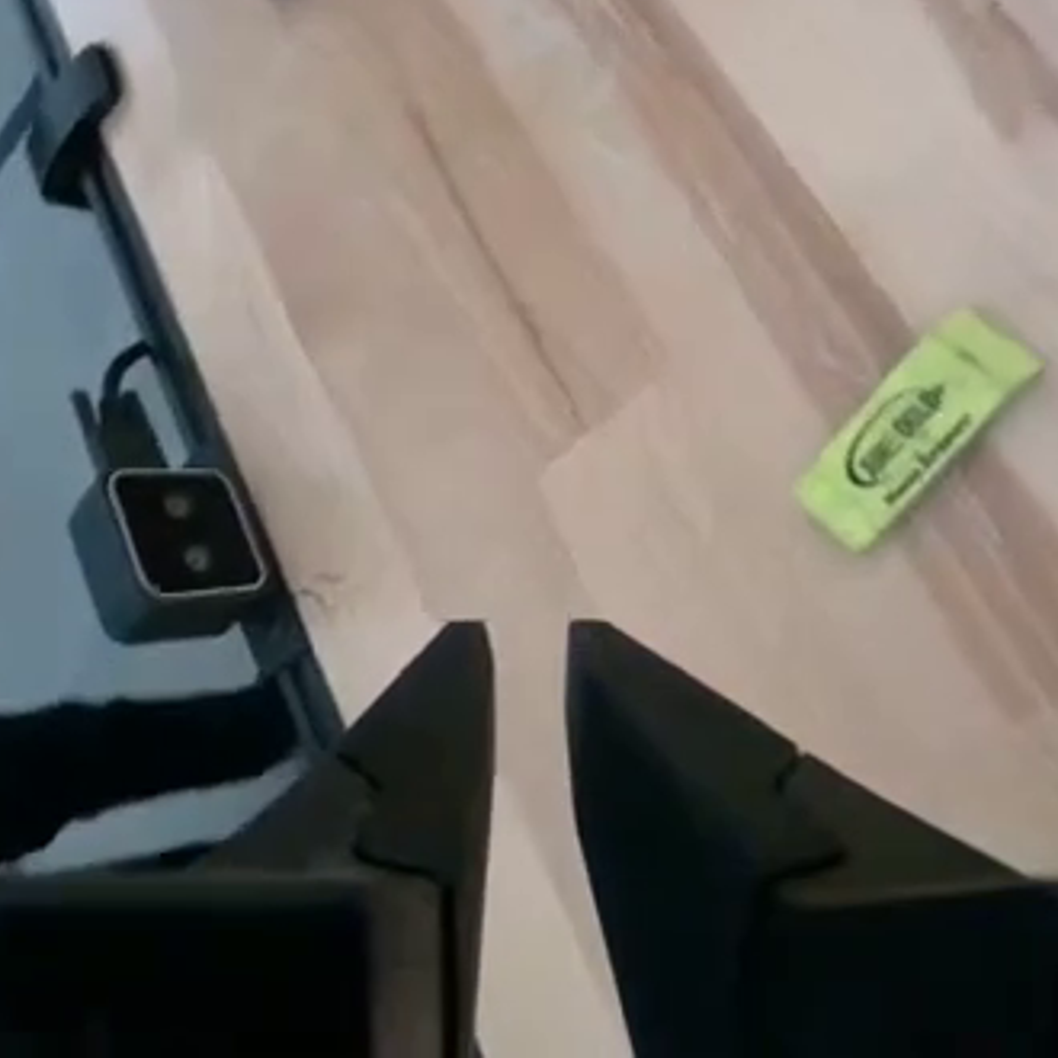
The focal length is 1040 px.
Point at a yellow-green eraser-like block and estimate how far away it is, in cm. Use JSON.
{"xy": [963, 373], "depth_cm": 19.7}
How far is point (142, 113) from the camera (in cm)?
37.5
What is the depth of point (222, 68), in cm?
34.8
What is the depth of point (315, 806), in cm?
6.6
